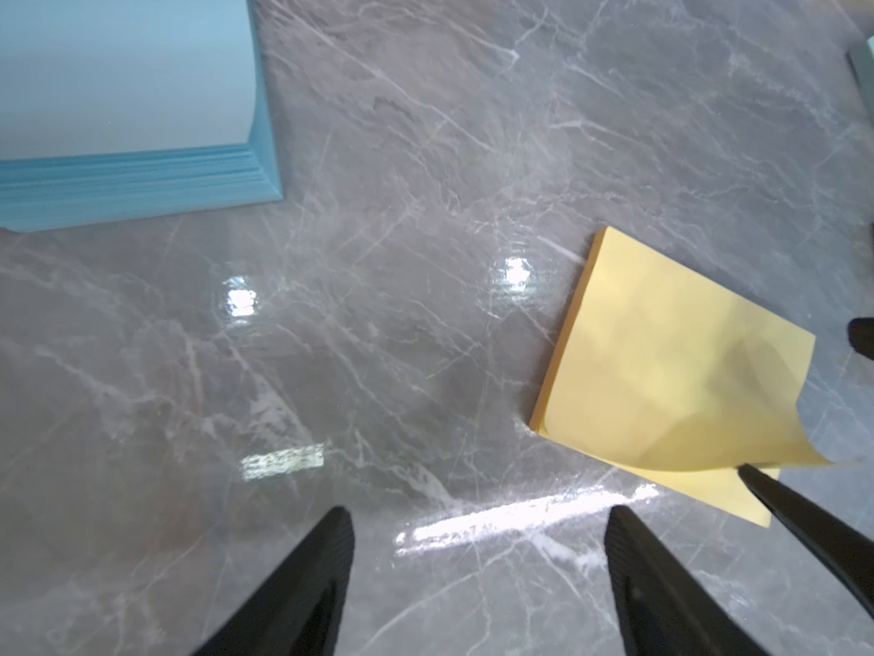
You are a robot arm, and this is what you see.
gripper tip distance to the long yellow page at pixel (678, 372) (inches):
4
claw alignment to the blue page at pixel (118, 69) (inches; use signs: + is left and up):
4, 4
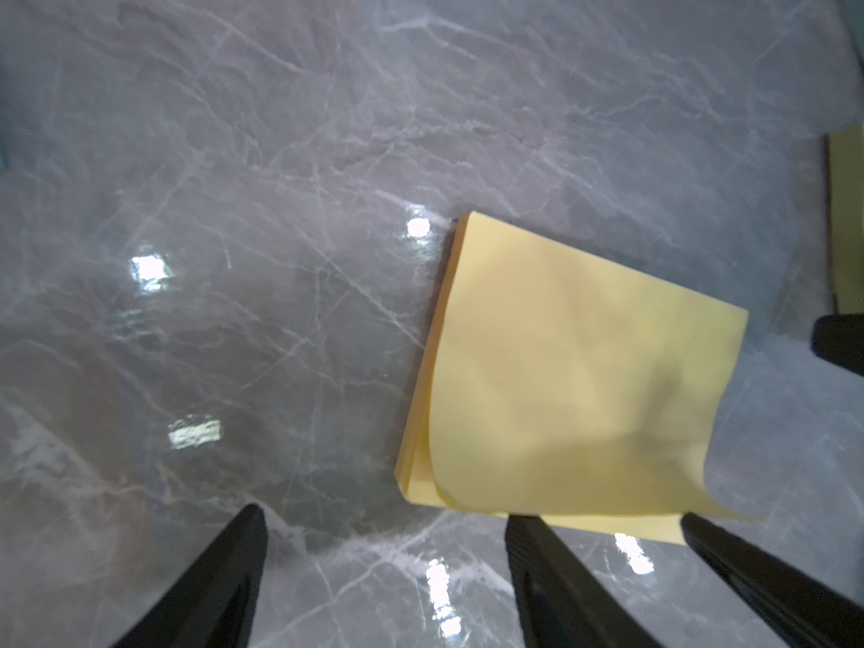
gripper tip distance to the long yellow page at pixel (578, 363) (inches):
3
